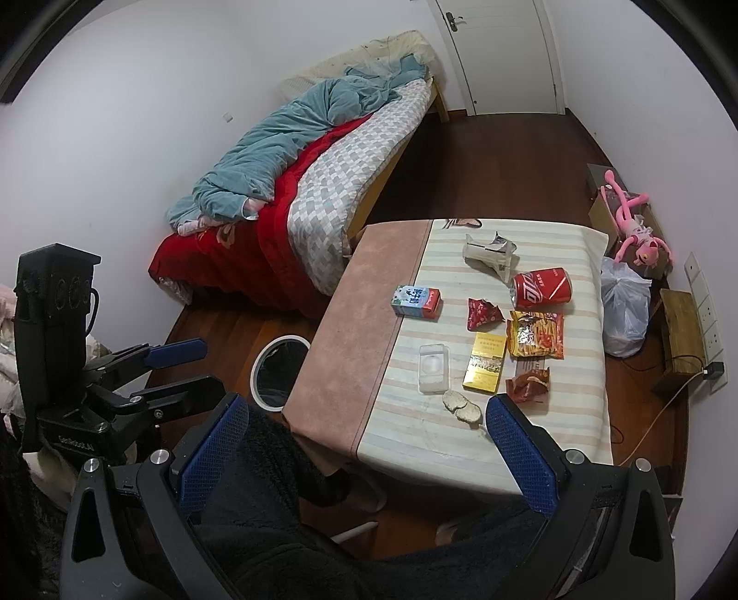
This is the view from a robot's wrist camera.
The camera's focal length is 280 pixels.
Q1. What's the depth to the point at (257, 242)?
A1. 0.966 metres

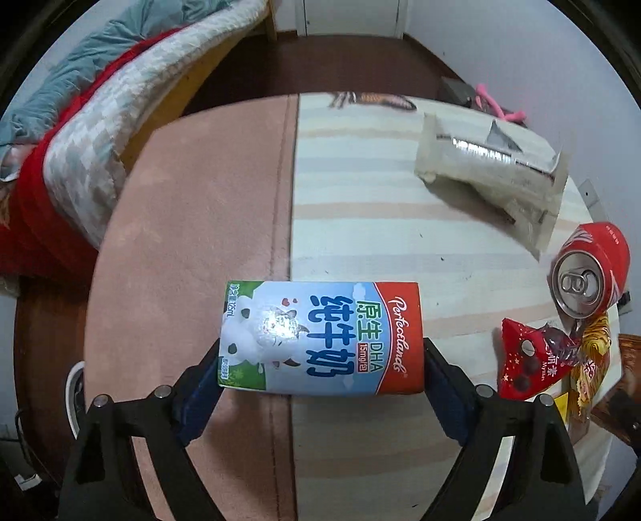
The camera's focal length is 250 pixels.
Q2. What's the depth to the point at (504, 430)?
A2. 0.047 metres

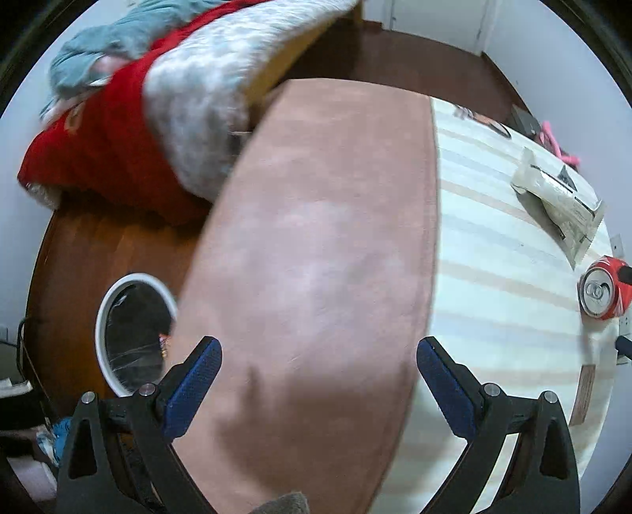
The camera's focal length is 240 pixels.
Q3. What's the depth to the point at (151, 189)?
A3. 0.468 metres

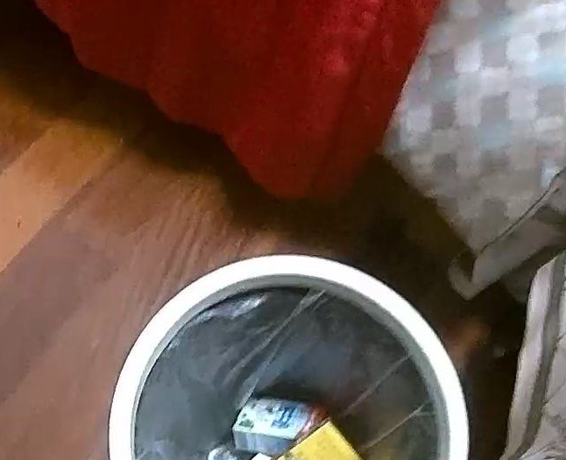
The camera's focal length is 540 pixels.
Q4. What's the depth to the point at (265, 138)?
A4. 0.647 metres

